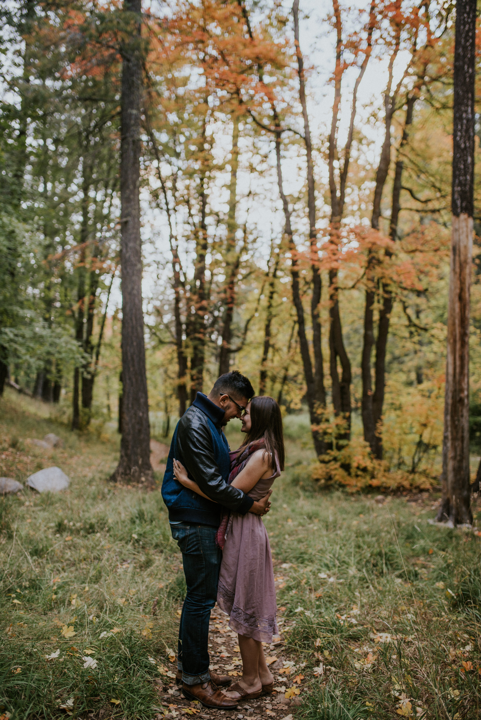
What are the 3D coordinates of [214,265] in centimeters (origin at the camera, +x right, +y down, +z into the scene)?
(-85, -314, 1420)

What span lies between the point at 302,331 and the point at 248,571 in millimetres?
8471

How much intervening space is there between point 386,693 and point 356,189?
12.2 metres

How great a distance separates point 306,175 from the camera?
37.3 feet

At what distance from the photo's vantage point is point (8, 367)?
15.6 m

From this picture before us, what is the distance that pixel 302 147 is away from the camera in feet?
35.9

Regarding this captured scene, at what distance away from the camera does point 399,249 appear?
10688 millimetres

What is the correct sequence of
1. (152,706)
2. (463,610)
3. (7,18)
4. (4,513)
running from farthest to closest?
(7,18), (4,513), (463,610), (152,706)

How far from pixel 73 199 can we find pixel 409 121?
9542 millimetres

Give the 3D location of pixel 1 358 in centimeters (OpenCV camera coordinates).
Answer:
(-605, -4, 1086)

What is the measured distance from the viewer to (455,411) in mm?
6234

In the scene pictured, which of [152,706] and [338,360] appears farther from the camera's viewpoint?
[338,360]

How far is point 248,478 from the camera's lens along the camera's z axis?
2.85m

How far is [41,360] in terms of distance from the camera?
13.5 m

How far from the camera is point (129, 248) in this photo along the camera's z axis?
870 centimetres

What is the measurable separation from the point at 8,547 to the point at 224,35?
33.1 ft

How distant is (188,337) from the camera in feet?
49.6

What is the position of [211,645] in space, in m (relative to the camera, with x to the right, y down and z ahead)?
(-0.26, 2.50, 3.75)

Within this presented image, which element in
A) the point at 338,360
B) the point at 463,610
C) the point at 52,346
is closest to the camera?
the point at 463,610

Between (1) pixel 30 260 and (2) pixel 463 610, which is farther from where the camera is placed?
(1) pixel 30 260

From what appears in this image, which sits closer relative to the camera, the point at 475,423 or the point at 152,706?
the point at 152,706

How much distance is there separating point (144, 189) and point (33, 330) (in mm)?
6820

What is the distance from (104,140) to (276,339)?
10.8m
